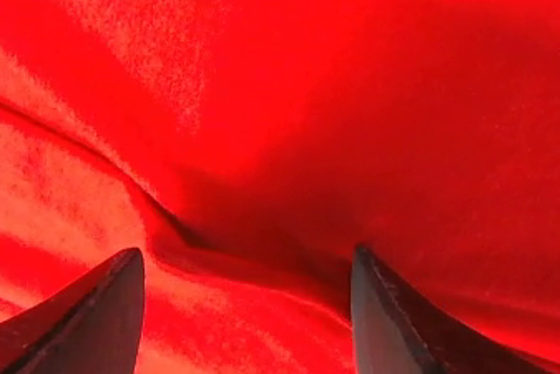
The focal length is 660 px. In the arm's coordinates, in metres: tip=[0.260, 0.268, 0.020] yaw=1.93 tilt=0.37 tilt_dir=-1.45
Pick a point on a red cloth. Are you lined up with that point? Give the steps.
Red cloth: at (240, 34)
Where the gripper would land: (253, 250)
Gap right in the picture ≈ -0.001 m
Gap up in the picture ≈ 0.056 m
Picture right, in the arm's axes = (cos(yaw), sin(yaw)) = (cos(1.93), sin(1.93)) = (-0.352, 0.936)
Picture up, in the arm's axes = (-sin(yaw), cos(yaw)) = (-0.936, -0.352)
Move = gap right * picture right + gap up * picture up = -0.001 * (-0.352, 0.936) + 0.056 * (-0.936, -0.352) = (-0.052, -0.021) m
New position = tip + move = (0.260, 0.268) + (-0.052, -0.021) = (0.208, 0.247) m
Length of the move = sqrt((-0.052)^2 + (-0.021)^2) = 0.056 m
Lined up (within 0.02 m)? 0.056 >= 0.02, so no
